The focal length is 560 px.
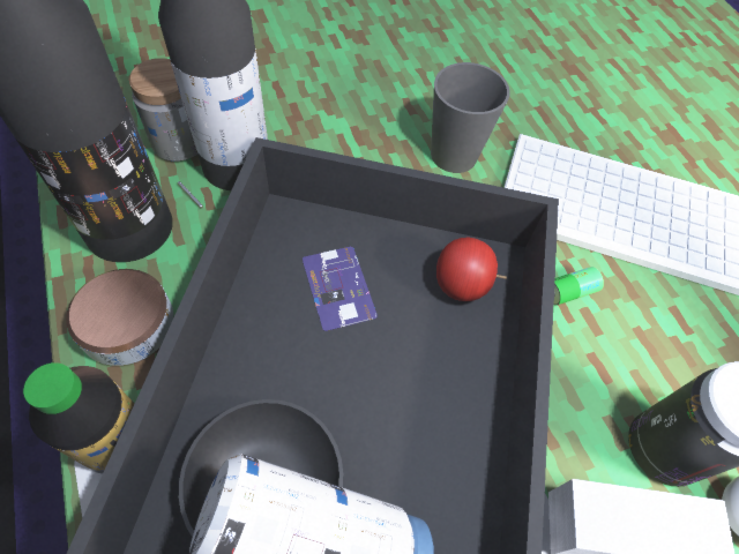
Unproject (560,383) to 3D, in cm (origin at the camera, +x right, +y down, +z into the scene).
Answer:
(17.6, 9.9, 51.4)

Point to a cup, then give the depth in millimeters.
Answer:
[461, 126], 569 millimeters

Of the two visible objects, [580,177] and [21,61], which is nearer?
[21,61]

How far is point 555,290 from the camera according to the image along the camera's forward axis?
54.1 cm

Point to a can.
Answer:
(120, 316)

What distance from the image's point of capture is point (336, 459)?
43.2 centimetres

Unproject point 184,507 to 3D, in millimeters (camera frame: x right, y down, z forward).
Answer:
(-135, 168, 406)

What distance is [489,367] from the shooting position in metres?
0.514

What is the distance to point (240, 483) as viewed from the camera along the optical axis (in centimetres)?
33.0

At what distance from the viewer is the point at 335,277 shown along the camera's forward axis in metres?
0.554

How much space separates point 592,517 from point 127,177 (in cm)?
45.6

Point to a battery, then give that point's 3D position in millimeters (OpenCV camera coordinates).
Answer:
(577,285), at (203, 8, 541)

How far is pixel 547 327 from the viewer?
0.458 metres

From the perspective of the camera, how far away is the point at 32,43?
1.161ft

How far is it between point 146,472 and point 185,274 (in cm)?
19.7

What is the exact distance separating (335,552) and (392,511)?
52mm

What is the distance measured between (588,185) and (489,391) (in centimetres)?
27.4

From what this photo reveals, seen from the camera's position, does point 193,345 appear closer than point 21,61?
No

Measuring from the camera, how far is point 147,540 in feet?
1.392

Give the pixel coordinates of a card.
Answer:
[338, 289]

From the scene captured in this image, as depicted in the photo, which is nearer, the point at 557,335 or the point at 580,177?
the point at 557,335
